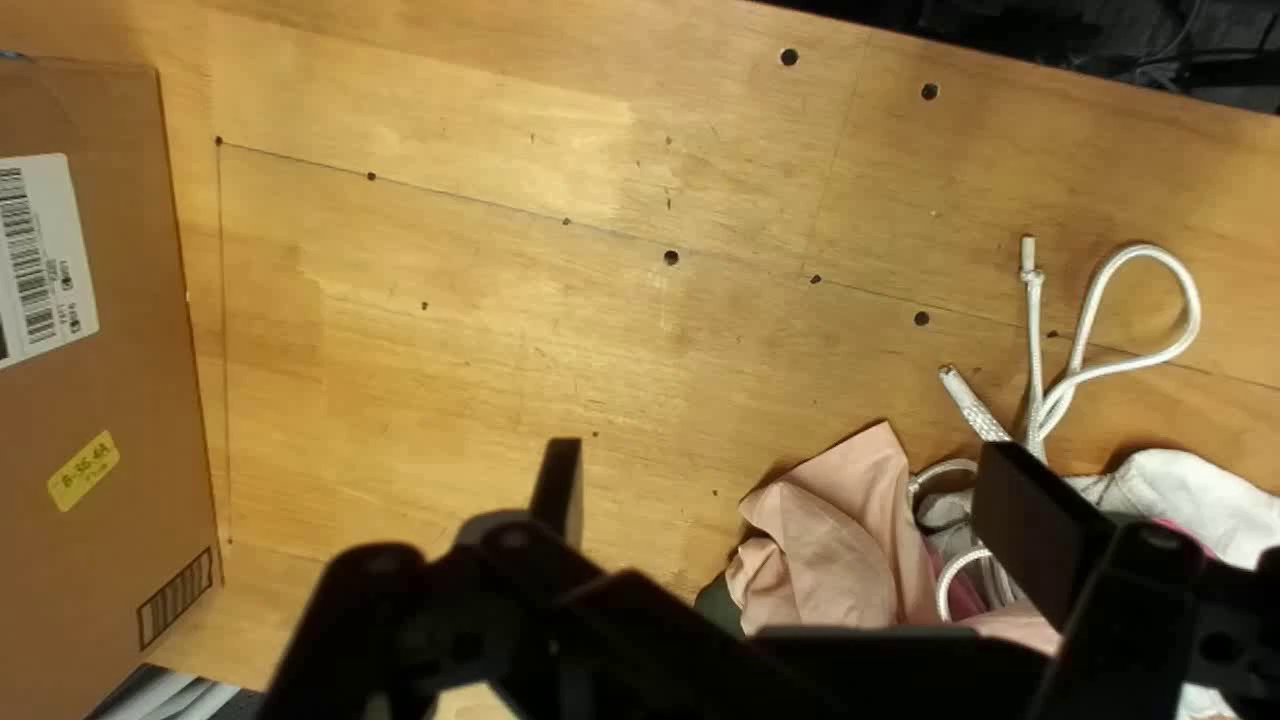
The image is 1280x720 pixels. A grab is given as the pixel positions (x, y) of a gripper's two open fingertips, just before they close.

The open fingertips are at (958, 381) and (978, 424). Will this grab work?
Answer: No

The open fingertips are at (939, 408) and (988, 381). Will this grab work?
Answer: Yes

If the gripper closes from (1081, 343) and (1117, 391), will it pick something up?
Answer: Yes

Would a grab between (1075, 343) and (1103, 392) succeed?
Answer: Yes

